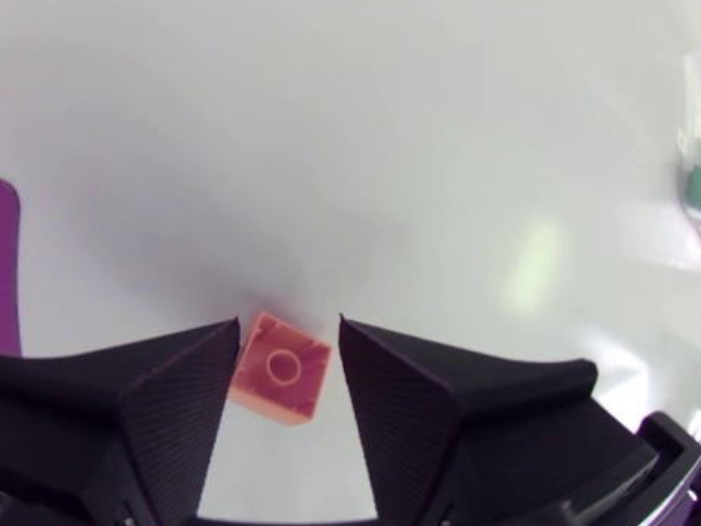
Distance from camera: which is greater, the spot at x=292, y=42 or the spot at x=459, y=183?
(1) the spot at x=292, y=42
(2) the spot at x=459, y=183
(2)
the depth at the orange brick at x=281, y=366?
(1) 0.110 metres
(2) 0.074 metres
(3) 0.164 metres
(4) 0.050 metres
(1)
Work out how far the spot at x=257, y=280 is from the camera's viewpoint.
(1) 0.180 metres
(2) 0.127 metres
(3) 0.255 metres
(2)
